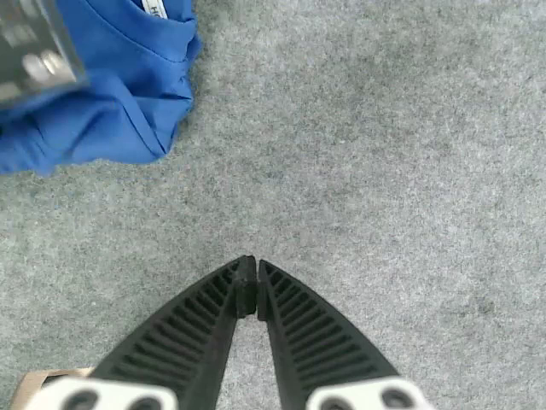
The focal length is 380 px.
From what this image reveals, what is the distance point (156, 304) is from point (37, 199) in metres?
0.10

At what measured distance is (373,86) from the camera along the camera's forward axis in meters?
0.25

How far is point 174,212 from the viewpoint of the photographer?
24.8 cm

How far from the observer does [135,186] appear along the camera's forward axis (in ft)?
0.79

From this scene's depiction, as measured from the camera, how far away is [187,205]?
249 mm

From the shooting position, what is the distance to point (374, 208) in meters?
0.27

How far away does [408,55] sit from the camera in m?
0.25

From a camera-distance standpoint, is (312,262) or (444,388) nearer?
(312,262)

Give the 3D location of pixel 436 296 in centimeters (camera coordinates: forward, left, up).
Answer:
(29.0, -11.6, -6.8)

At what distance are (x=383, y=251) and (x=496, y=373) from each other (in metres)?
0.14

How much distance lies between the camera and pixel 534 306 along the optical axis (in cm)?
30.4

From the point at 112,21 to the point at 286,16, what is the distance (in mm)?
100

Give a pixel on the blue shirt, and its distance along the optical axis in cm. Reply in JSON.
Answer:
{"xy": [111, 111], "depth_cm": 20.7}

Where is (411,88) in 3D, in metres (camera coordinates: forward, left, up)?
(0.258, -0.087, 0.078)

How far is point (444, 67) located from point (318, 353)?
9.23 inches

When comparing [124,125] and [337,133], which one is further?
[337,133]

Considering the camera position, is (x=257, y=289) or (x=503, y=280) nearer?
(x=257, y=289)

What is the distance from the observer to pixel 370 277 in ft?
0.92
